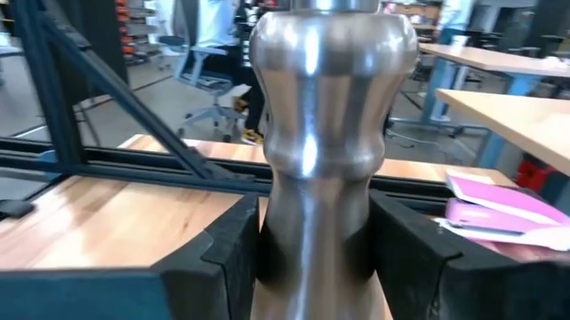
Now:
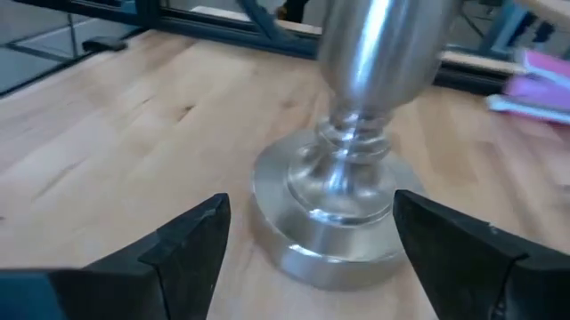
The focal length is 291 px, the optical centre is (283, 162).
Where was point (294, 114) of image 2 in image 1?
hidden
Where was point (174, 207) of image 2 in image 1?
out of view
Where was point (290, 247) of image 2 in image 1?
out of view
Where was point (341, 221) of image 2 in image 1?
out of view
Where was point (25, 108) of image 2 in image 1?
out of view
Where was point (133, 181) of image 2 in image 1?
out of view
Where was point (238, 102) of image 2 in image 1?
hidden
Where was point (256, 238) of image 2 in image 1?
out of view
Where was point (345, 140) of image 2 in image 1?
out of view
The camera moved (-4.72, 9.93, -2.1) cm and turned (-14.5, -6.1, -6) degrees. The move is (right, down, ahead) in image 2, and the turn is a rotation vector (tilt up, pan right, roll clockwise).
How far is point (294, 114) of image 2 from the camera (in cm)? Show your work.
In image 1: hidden, so can't triangulate
Depth ~ 34.8 cm
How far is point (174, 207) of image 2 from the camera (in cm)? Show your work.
In image 1: out of view, so can't triangulate
Depth ~ 22.9 cm
